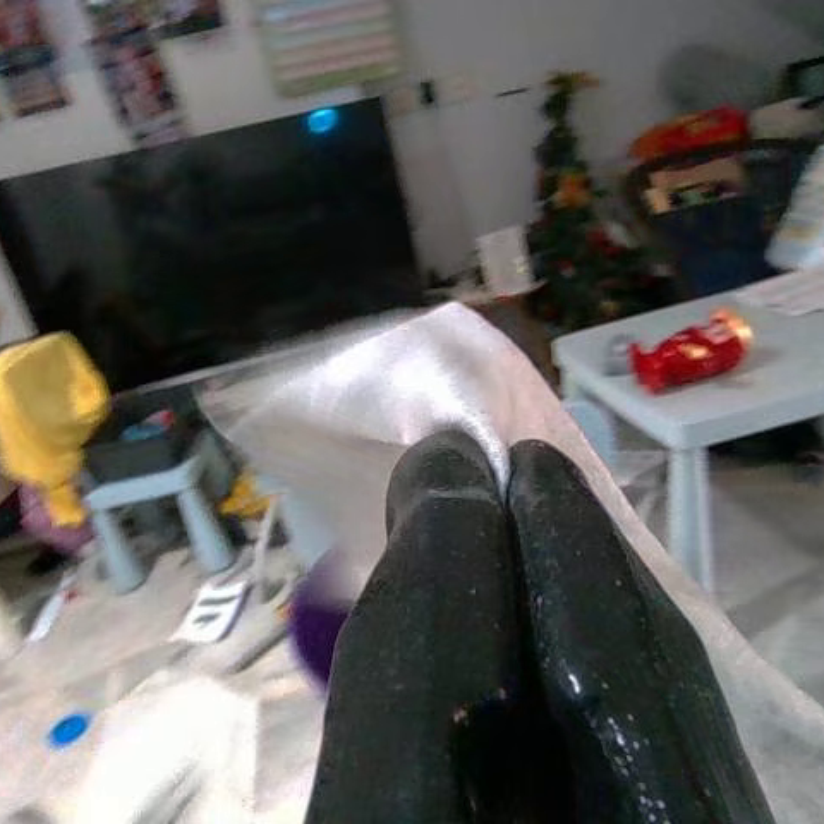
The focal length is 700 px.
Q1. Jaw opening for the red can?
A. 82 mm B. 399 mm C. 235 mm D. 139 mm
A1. A. 82 mm

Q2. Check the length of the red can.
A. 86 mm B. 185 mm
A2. B. 185 mm

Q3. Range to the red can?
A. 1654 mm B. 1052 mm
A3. B. 1052 mm

